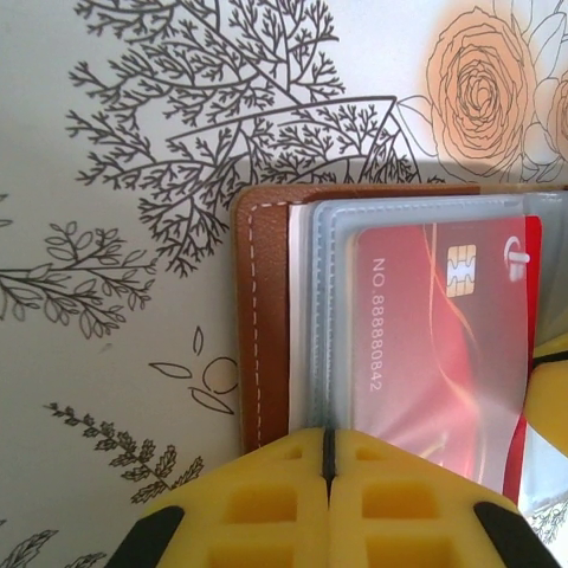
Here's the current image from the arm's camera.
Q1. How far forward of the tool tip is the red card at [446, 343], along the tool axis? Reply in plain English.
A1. Still 1.4 centimetres.

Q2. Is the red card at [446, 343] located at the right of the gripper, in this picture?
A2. Yep.

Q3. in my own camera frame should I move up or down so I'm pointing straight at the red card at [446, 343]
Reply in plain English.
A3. The gripper should go up.

